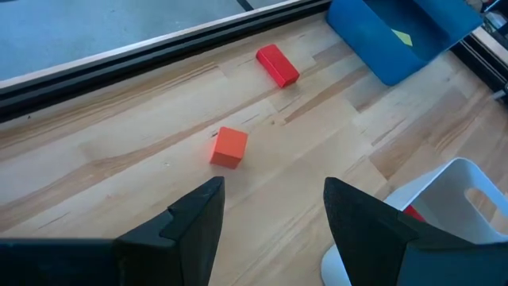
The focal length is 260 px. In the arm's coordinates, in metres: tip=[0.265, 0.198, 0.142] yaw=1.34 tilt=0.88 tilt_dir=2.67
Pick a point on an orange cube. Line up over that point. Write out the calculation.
Orange cube: pixel (230, 145)
Where the gripper would land: (221, 242)
Error right in the picture ≈ -0.002 m
Error up in the picture ≈ 0.087 m
Picture right, in the arm's axes = (cos(yaw), sin(yaw)) = (cos(1.34), sin(1.34)) = (0.229, 0.973)
Picture up, in the arm's axes = (-sin(yaw), cos(yaw)) = (-0.973, 0.229)
Move = error right * picture right + error up * picture up = -0.002 * (0.229, 0.973) + 0.087 * (-0.973, 0.229) = (-0.085, 0.018) m
Goal = tip + move = (0.265, 0.198) + (-0.085, 0.018) = (0.180, 0.216) m
Length of the move = sqrt((-0.085)^2 + 0.018^2) = 0.087 m
Lined up to begin with (within 0.02 m)? 0.087 >= 0.02, so no
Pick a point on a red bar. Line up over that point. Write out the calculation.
Red bar: pixel (271, 56)
Where the gripper would land: (221, 242)
Error right in the picture ≈ 0.049 m
Error up in the picture ≈ 0.237 m
Picture right, in the arm's axes = (cos(yaw), sin(yaw)) = (cos(1.34), sin(1.34)) = (0.229, 0.973)
Picture up, in the arm's axes = (-sin(yaw), cos(yaw)) = (-0.973, 0.229)
Move = error right * picture right + error up * picture up = 0.049 * (0.229, 0.973) + 0.237 * (-0.973, 0.229) = (-0.219, 0.102) m
Goal = tip + move = (0.265, 0.198) + (-0.219, 0.102) = (0.046, 0.300) m
Length of the move = sqrt((-0.219)^2 + 0.102^2) = 0.242 m
Lined up to begin with (within 0.02 m)? 0.242 >= 0.02, so no
